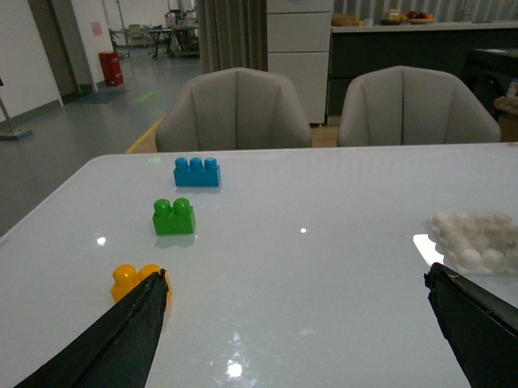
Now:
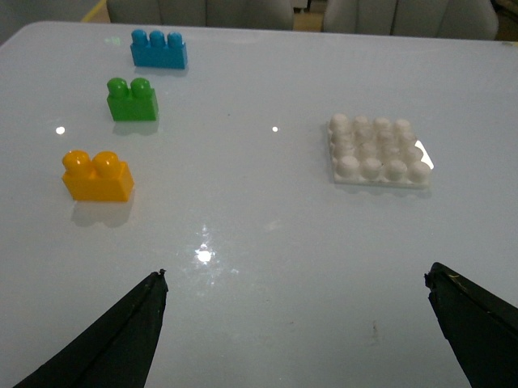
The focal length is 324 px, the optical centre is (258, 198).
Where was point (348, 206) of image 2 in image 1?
[378, 309]
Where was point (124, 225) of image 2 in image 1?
[162, 335]
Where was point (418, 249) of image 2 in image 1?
hidden
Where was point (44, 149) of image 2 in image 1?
[95, 264]
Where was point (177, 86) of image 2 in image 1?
[212, 202]
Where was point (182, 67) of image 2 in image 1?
[216, 185]
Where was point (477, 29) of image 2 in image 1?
[481, 133]
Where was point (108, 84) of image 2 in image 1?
[155, 204]
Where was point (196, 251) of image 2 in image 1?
[229, 361]
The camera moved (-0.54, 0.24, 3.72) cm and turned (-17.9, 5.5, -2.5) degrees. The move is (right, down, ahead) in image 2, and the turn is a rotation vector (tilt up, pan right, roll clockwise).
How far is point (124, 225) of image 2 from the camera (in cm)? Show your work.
Same point in image 1: (162, 335)
Lens distortion: small
Corrected for the turn = (162, 335) rotated by (17.9, -5.5, 2.5) degrees = (132, 224)
Parallax in x = 132 - 124 = 8 px, too small to triangulate
Estimated depth ≈ 36.3 cm
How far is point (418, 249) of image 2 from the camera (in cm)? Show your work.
Same point in image 1: hidden, so can't triangulate
Estimated depth ≈ 36.3 cm
